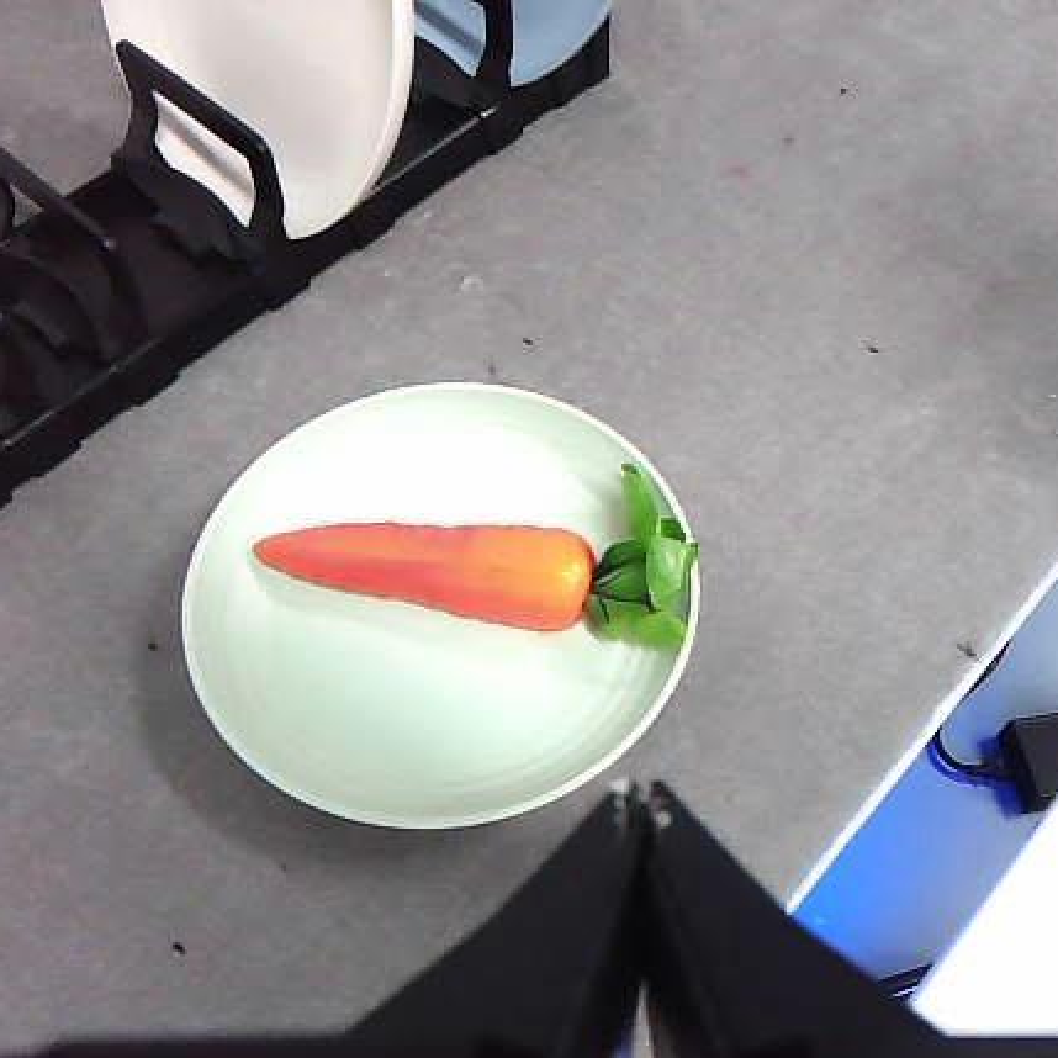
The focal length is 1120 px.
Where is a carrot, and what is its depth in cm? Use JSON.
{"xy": [519, 578], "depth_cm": 44.7}
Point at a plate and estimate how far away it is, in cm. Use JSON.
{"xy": [393, 713], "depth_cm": 43.9}
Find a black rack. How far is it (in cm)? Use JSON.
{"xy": [75, 307], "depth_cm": 50.9}
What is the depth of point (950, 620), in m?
0.47
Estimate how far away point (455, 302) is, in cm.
54.9
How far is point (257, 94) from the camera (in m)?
0.53
